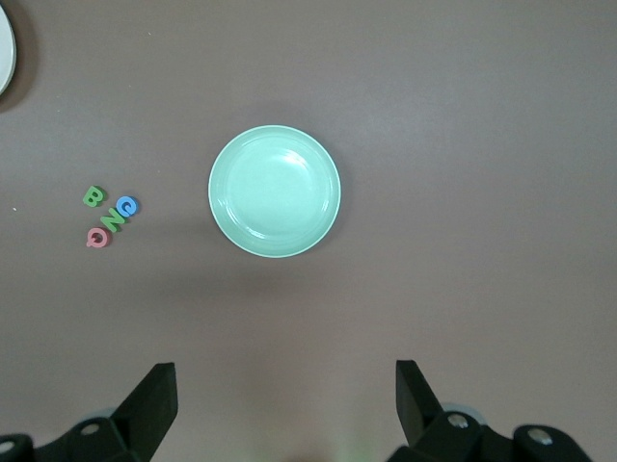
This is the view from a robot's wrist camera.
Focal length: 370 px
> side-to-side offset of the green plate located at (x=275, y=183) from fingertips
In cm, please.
4.0 centimeters to the left
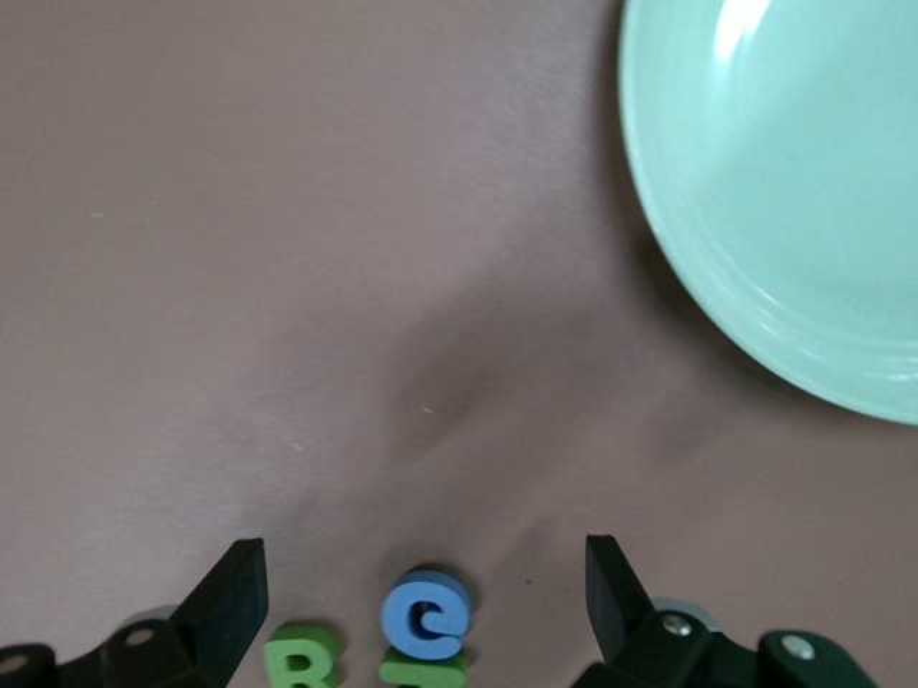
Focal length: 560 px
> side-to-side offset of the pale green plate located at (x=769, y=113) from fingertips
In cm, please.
10.5 centimeters to the right
